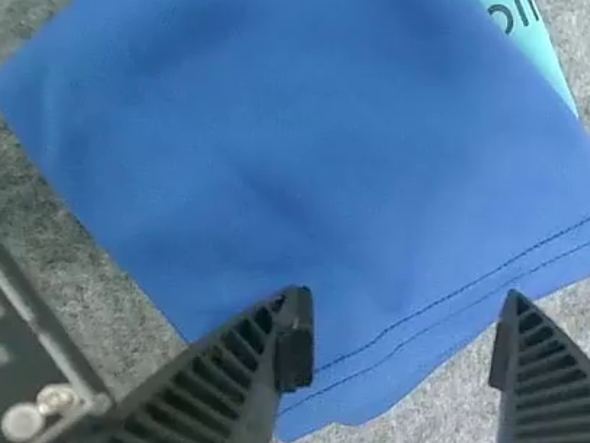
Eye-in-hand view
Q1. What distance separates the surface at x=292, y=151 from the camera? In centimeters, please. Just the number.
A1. 20.6

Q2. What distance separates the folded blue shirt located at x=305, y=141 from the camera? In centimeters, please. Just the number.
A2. 20.7

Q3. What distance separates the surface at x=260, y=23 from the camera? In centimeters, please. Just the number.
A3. 20.8

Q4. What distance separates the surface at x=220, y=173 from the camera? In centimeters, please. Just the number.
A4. 20.5

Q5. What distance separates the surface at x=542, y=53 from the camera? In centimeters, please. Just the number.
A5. 24.9

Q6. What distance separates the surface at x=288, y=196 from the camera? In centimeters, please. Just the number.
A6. 20.7

